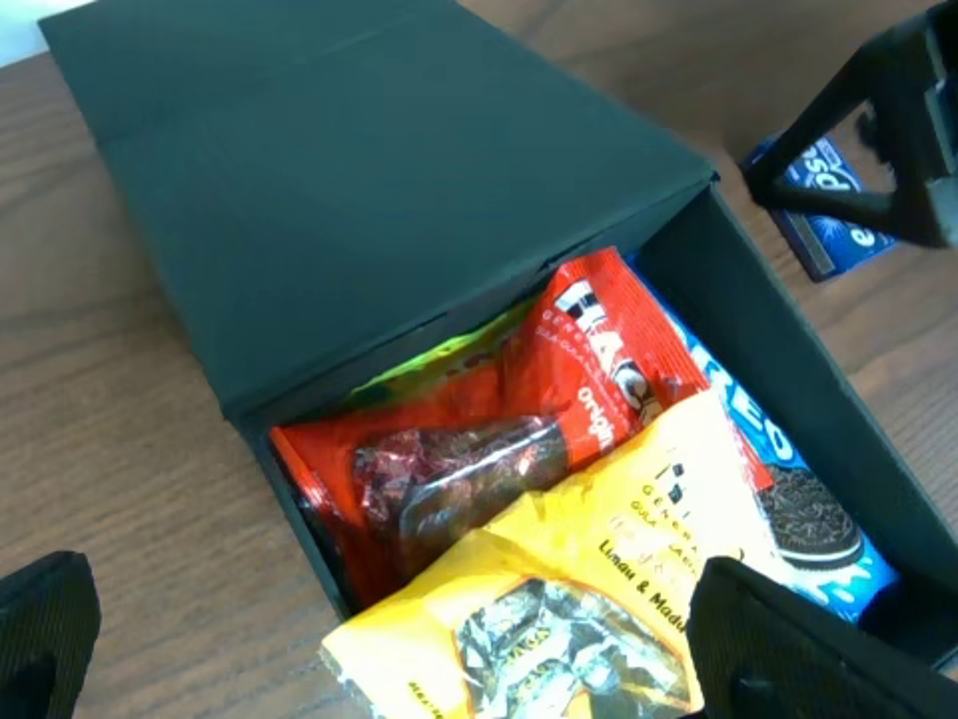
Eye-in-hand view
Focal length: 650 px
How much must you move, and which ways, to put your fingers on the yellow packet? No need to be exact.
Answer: 2in to the right; 3in down; 3in forward
